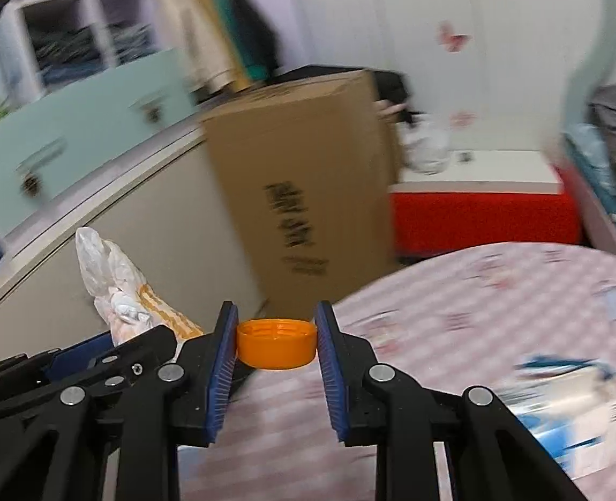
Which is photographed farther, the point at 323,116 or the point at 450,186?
the point at 450,186

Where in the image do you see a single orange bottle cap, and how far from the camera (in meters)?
[276,344], 0.104 meters

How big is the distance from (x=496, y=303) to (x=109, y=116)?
89.6 centimetres

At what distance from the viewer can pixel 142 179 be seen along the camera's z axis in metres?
0.730

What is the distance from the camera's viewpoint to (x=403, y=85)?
1107 millimetres

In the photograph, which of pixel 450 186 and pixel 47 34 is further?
pixel 450 186

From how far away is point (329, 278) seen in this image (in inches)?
40.98

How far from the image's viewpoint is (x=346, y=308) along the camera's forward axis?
33.2 cm

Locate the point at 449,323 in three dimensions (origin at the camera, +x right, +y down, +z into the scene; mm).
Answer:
(133, 69, 285)

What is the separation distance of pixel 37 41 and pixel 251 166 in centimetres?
69.0

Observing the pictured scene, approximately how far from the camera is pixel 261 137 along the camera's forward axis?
803 millimetres

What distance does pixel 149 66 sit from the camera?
0.764 m

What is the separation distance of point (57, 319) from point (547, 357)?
799 millimetres

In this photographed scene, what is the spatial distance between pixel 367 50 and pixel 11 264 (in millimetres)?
1397

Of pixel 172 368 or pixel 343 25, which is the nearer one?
pixel 172 368

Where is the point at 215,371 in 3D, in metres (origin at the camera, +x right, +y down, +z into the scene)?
(-0.024, 0.033, 0.082)

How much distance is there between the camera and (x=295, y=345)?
0.346 feet

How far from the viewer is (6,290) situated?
0.430 meters
